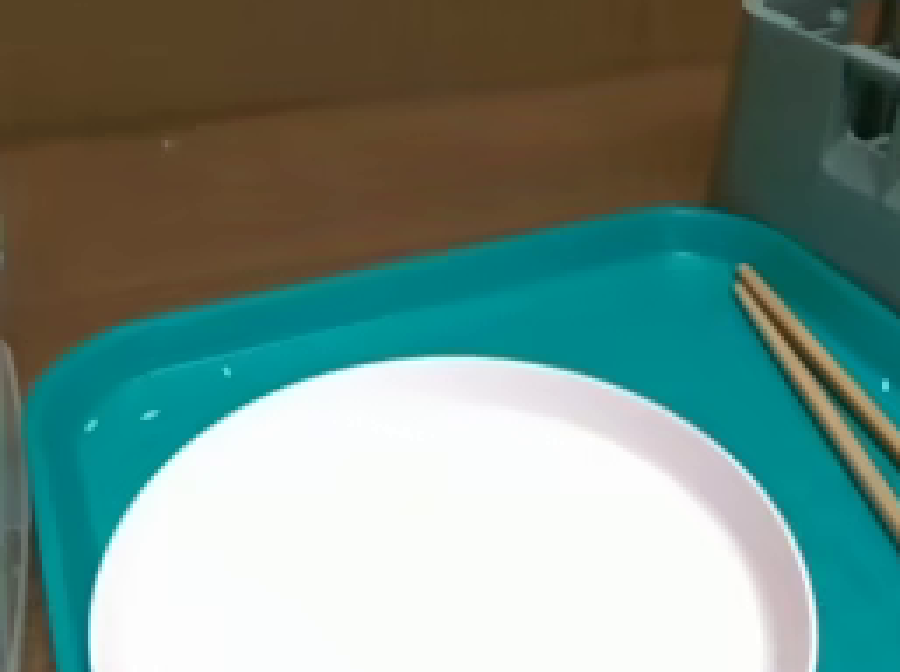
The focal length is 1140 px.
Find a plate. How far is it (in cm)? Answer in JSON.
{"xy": [460, 635], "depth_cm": 30.2}
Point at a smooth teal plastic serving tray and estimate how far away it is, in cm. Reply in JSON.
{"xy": [600, 299], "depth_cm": 45.1}
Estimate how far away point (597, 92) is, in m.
0.642
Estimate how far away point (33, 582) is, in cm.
32.0
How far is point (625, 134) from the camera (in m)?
0.595
